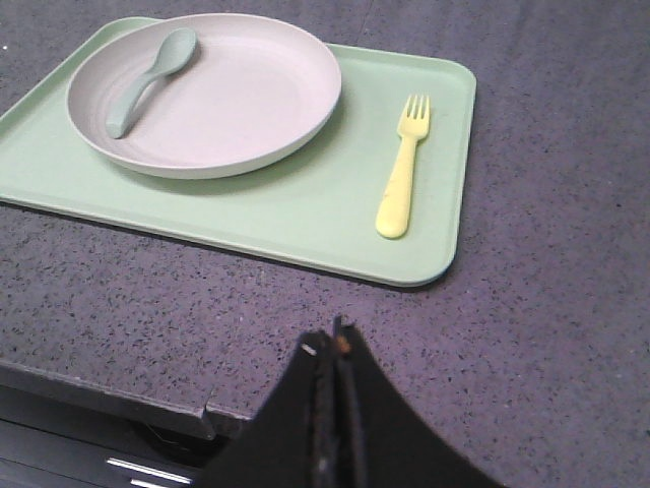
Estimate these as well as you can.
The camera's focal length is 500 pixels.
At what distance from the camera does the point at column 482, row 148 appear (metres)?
~0.411 m
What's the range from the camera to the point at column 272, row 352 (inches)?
~11.5 in
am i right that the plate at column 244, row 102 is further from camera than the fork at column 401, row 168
yes
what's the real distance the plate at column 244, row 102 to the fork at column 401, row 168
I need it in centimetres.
~15.8 cm
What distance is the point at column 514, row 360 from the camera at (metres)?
~0.289 m
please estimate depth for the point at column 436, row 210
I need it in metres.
~0.363 m
